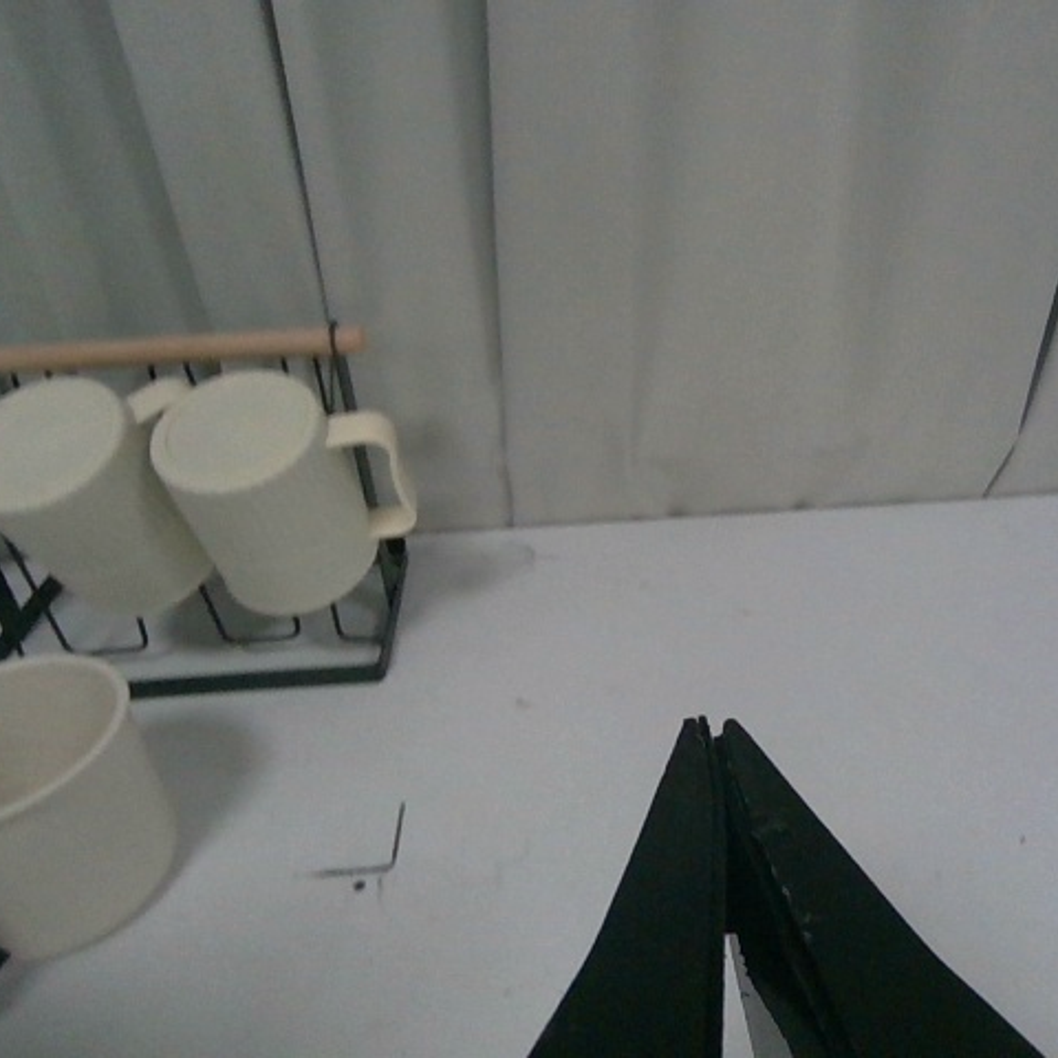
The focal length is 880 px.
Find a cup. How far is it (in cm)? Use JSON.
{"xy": [62, 821], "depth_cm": 30.6}
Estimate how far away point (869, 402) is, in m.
0.56
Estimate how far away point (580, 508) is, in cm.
59.8
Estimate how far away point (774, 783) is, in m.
0.09
